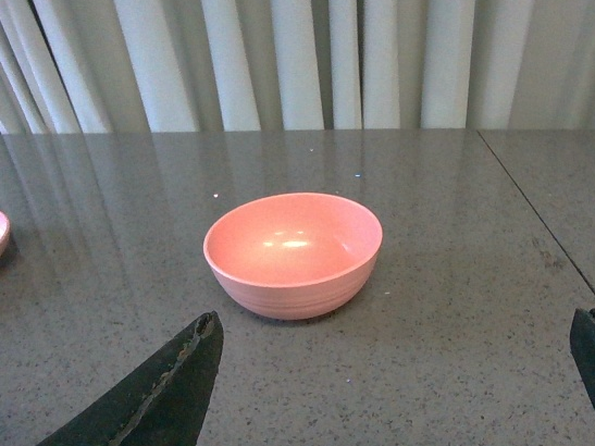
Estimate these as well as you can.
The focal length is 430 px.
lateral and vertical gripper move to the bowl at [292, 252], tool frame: 6.0 centimetres to the left; 15.1 centimetres down.
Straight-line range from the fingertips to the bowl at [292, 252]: 30.1 centimetres.
